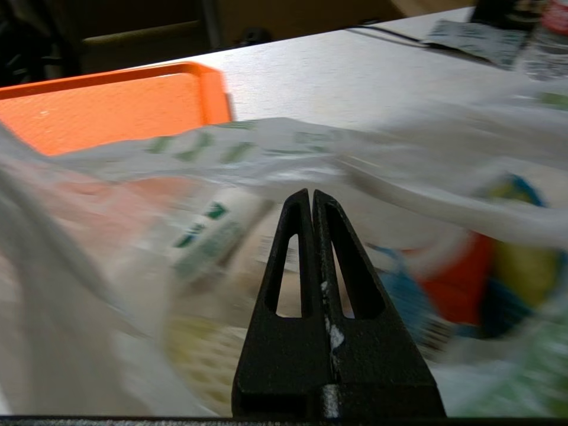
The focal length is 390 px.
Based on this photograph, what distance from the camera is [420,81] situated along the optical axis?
1.757 ft

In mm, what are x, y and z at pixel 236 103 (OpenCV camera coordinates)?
(-66, -151, 524)

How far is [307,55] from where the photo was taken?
0.59 meters

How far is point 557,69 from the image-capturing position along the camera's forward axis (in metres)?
0.51

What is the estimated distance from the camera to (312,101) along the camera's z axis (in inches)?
20.28

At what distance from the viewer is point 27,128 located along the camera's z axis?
0.49 metres

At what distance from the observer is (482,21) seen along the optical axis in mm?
607

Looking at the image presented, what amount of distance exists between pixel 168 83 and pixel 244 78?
10.8 cm

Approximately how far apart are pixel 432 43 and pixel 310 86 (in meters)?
0.22

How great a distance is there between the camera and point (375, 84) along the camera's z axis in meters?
0.54

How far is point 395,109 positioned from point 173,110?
290mm

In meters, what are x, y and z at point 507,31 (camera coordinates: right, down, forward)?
(0.342, -0.278, 0.587)

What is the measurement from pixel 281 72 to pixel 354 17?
124.1cm

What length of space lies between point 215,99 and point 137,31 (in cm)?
194.4

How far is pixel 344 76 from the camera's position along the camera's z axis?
551 mm

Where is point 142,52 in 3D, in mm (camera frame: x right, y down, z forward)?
(-810, -915, 2163)

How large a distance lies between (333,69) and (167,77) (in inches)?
9.56

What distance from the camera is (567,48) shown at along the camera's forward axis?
492 mm
